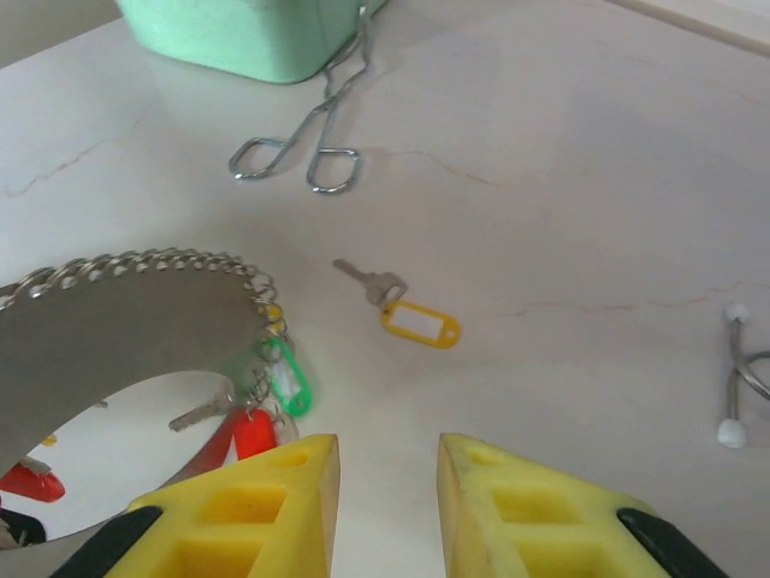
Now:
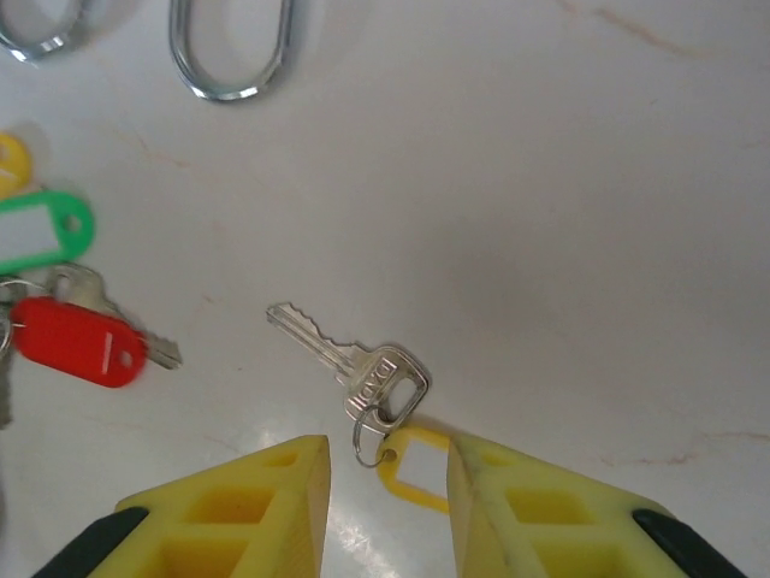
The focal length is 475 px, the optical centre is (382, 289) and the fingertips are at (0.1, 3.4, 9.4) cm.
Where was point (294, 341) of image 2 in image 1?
[344, 273]
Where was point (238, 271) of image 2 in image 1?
[321, 248]
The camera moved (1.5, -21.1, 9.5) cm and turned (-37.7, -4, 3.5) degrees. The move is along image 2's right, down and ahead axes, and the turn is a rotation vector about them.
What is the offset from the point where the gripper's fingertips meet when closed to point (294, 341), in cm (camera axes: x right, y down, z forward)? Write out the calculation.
Match in image 1: (344, 273)
Lens distortion: small
Without the rotation = (344, 273) rotated by (37.7, 4, -3.5) degrees = (359, -101)
Parallax in y = -101 − 341 = -442 px
Pixels from centre = -101 − 289 = -390 px
Depth = (focal length × move down − pixels from centre × move ahead) / parallax = (475 × (-21.1) − (-390) × 9.5) / (-442) = (-10022.5 − (-3705)) / (-442) = -6317.5 / (-442) = 14.3 cm
Right of the camera = (x − centre x) × depth / focal length = (294 − 382) × 14.3 / 475 = -2.6 cm
Down from the camera = (y − centre y) × depth / focal length = (341 − 289) × 14.3 / 475 = 1.6 cm
Offset = (right, down, depth) − fingertips = (-2.6, 1.6, 14.3) − (0.1, 3.4, 9.4) = (-2.7, -1.8, 4.9) cm
Between the fingers? no
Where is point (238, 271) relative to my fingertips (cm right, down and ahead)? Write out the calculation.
Match in image 1: (321, 248)
Lens distortion: small
Without the rotation = (321, 248) rotated by (37.7, 4, -3.5) degrees = (325, -141)
Parallax in y = -141 − 271 = -412 px
Pixels from centre = -141 − 289 = -430 px
Depth = (focal length × move down − pixels from centre × move ahead) / parallax = (475 × (-21.1) − (-430) × 9.5) / (-412) = (-10022.5 − (-4085)) / (-412) = -5937.5 / (-412) = 14.4 cm
Right of the camera = (x − centre x) × depth / focal length = (238 − 382) × 14.4 / 475 = -4.4 cm
Down from the camera = (y − centre y) × depth / focal length = (271 − 289) × 14.4 / 475 = -0.5 cm
Offset = (right, down, depth) − fingertips = (-4.4, -0.5, 14.4) − (0.1, 3.4, 9.4) = (-4.5, -3.9, 5.0) cm
Between the fingers? no
